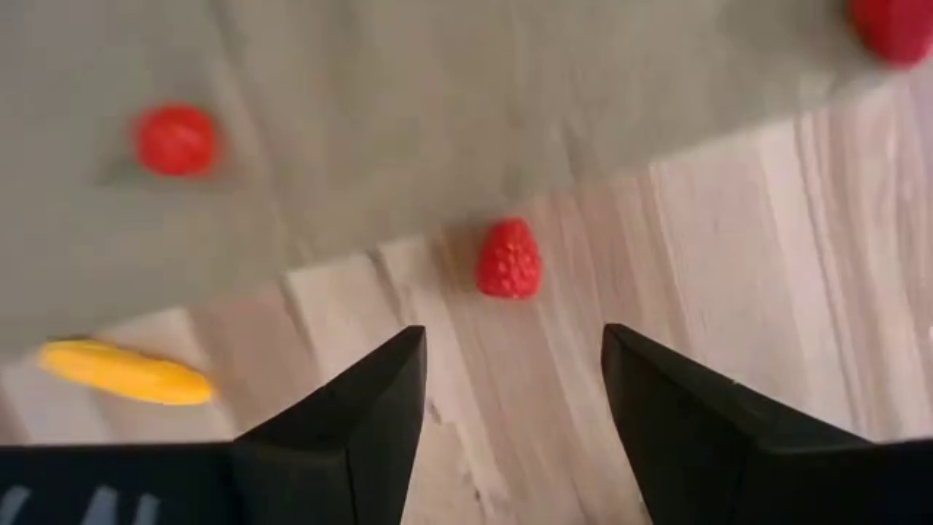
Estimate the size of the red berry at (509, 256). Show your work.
Actual size ~ 2.7 cm
Edges: (509, 219), (509, 298)
Size in the image = 298 - 219 = 79 px
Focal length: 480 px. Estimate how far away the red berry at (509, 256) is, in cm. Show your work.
Depth = focal length * actual size / size in the image = 480 * 2.7 / 79 = 16.4 cm
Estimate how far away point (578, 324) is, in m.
0.18
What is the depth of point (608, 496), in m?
0.19
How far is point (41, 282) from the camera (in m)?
0.18
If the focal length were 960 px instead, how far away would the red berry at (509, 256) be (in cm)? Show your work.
Depth = focal length * actual size / size in the image = 960 * 2.7 / 79 = 32.8 cm
